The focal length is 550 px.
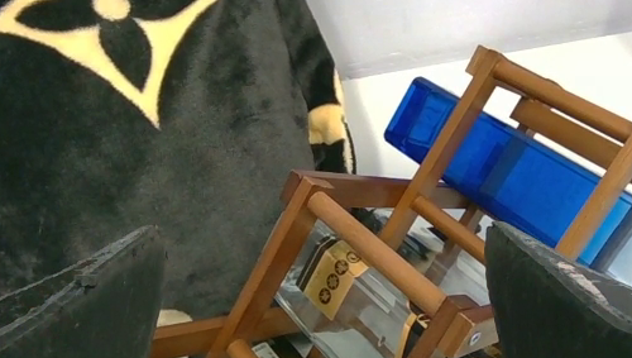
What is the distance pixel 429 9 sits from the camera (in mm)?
691

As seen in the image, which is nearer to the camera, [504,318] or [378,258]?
[504,318]

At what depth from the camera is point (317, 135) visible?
1.520 ft

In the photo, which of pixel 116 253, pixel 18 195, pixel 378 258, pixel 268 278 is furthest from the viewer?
pixel 18 195

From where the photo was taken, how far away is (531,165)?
370mm

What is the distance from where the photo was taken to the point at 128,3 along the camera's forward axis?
0.356 metres

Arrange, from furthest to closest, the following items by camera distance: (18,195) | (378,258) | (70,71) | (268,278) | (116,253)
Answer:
(18,195)
(70,71)
(268,278)
(378,258)
(116,253)

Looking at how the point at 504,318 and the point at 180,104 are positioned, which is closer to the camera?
the point at 504,318

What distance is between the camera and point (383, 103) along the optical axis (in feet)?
2.283

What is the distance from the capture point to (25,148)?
364 mm

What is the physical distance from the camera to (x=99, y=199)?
372 mm

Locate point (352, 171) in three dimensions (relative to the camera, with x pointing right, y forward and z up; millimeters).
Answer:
(30, 456, 6)

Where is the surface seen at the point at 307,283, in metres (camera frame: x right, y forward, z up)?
(-0.005, 0.338, -0.064)

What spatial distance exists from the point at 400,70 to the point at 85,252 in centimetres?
49.7

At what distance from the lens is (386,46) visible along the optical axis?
0.725 m

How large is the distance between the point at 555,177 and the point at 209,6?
26.2cm

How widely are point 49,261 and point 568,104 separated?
0.361m

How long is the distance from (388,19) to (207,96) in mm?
391

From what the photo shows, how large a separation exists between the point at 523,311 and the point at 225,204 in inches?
11.77

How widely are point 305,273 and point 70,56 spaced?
0.204 metres

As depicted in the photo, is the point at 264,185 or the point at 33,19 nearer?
the point at 33,19

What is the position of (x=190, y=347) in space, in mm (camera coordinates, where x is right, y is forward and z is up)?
(-73, 323, -98)

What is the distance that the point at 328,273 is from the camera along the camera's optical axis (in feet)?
1.081
